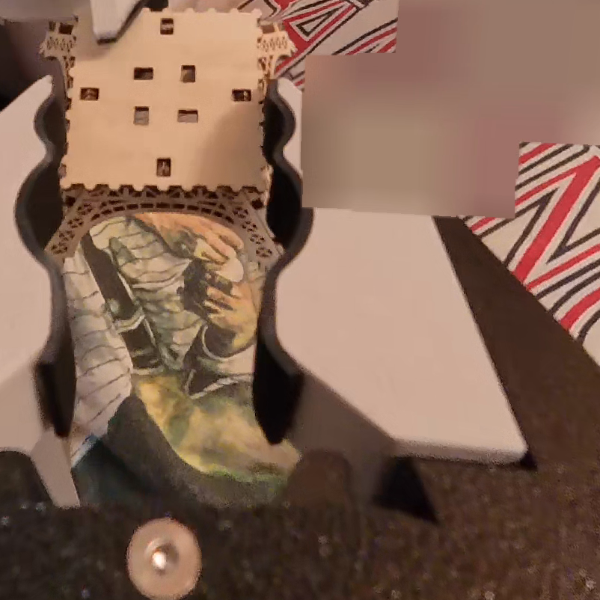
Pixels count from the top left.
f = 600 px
Input: What is the depth value of the point at (451, 431) (cm)? Roughly is fine. Use a full sentence.
Output: The point at (451, 431) lies at roughly 7 cm from the camera.
Input: How far is the point at (331, 288) from the point at (451, 431) (cm)? Roughly is fine. Use a full sentence.
Output: The segment joining the point at (331, 288) and the point at (451, 431) has a length of 2 cm.
Input: How far from the camera would you say the point at (331, 288) is (cm)? Roughly is fine. Tell me briefly.
Output: The point at (331, 288) sits 9 cm from the camera.
Input: Depth estimate for the point at (10, 195), please. Measure in cm. Roughly is fine. Use a full sentence.
Output: The point at (10, 195) lies at roughly 9 cm from the camera.
Input: How far back from the lens is the point at (562, 347) (cm)? Roughly is fine. Tell me briefly.
Output: The depth of the point at (562, 347) is 8 cm.
Input: Give the depth of the point at (396, 499) relative to the camera. Measure in cm. Roughly is fine. Use a full sentence.
Output: From the look of it, the point at (396, 499) is 8 cm from the camera.
